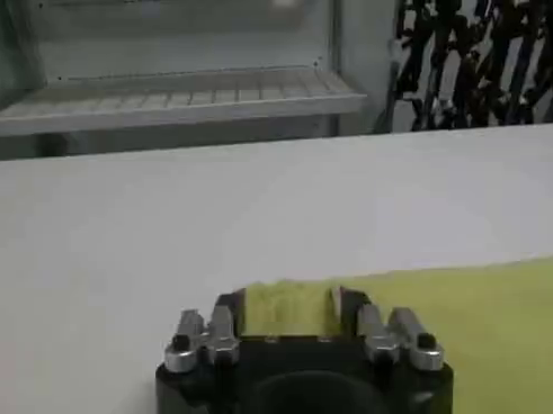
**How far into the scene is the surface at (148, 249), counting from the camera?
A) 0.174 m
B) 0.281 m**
B

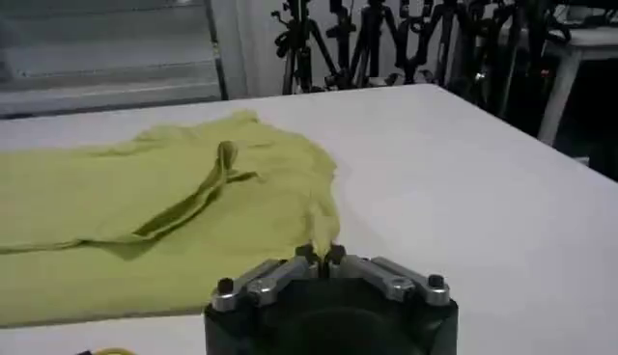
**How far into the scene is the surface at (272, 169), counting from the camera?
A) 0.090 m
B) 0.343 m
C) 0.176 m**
B

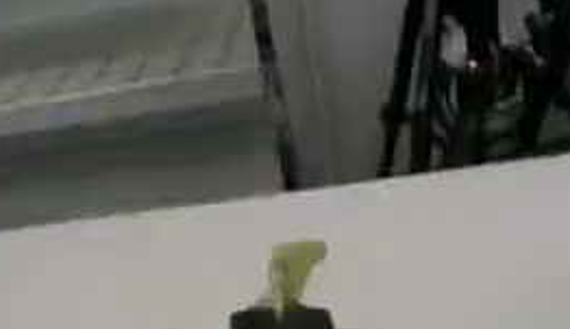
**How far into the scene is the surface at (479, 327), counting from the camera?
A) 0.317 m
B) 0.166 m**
A

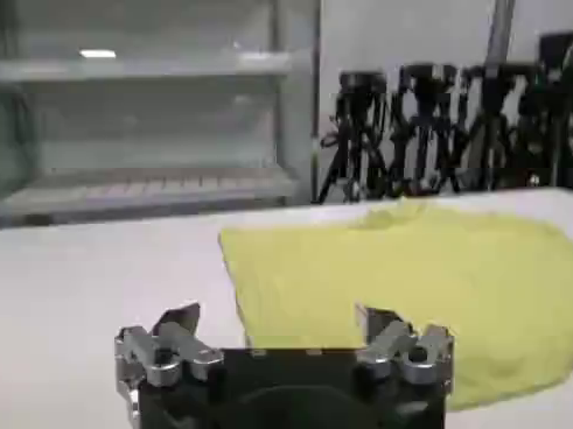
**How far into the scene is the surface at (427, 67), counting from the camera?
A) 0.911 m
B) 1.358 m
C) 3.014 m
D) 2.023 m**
B

